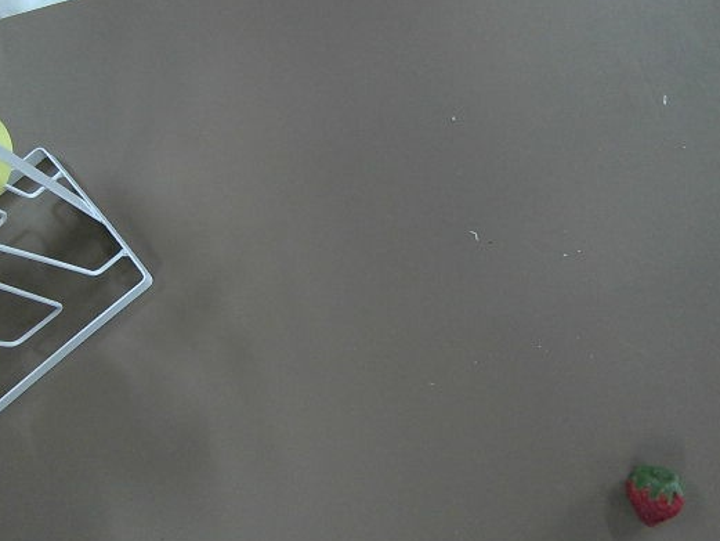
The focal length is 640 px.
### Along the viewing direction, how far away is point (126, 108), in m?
about 0.472 m

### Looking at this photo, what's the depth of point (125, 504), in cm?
about 41.4 cm

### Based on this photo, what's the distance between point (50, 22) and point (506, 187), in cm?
about 37.1 cm

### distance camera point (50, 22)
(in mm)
about 490 mm

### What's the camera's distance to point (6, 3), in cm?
about 59.6 cm

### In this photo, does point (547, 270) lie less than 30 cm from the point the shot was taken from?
nope

